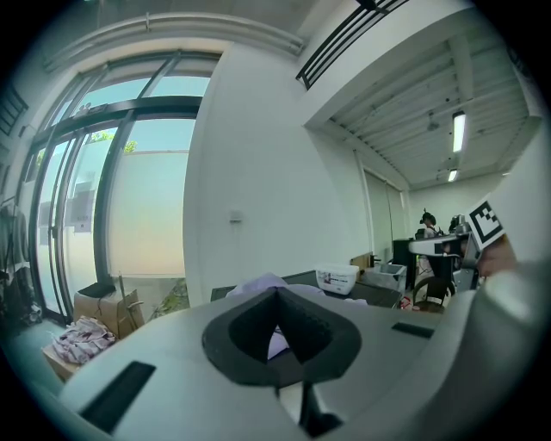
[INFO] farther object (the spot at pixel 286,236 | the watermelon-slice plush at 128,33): watermelon-slice plush not found
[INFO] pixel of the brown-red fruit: not in the image
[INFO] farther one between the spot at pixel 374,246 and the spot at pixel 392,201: the spot at pixel 392,201
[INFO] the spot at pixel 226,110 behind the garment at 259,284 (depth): 0.62 metres
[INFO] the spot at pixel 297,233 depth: 1.17 metres
